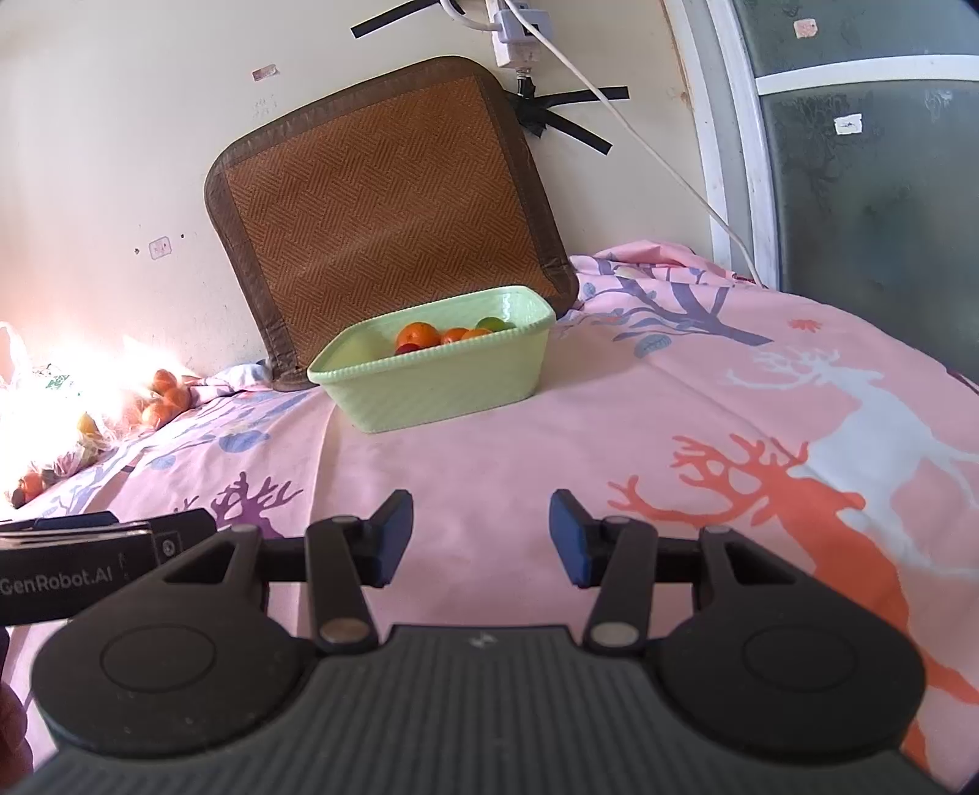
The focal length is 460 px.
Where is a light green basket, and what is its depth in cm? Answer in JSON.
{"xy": [382, 390], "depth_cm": 28.9}
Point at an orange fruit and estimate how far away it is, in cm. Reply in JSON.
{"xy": [423, 335], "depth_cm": 40.0}
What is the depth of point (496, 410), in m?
0.302
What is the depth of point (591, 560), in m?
0.093
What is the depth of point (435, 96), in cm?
45.1
